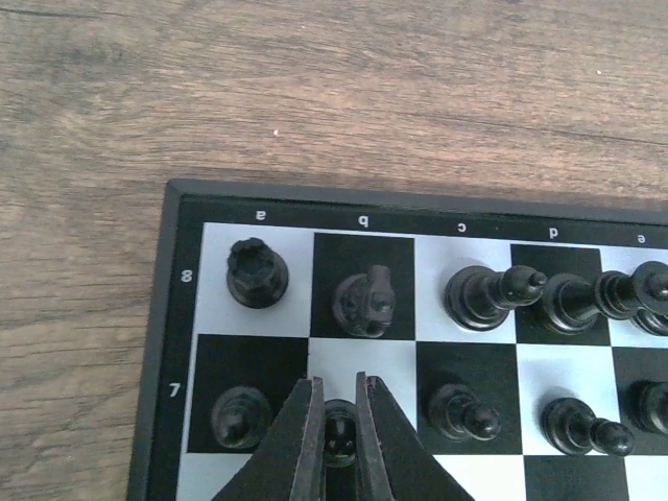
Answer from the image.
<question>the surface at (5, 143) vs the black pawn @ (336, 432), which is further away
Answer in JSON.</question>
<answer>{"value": "surface at (5, 143)"}</answer>
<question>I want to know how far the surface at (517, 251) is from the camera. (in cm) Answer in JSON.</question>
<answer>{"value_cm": 13.2}</answer>
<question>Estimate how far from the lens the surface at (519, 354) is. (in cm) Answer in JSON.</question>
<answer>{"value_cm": 12.4}</answer>
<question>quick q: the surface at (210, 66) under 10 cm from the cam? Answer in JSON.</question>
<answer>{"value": false}</answer>
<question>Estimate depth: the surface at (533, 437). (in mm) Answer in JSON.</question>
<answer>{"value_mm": 119}</answer>
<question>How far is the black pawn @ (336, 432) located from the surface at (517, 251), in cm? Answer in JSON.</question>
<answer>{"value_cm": 8.0}</answer>
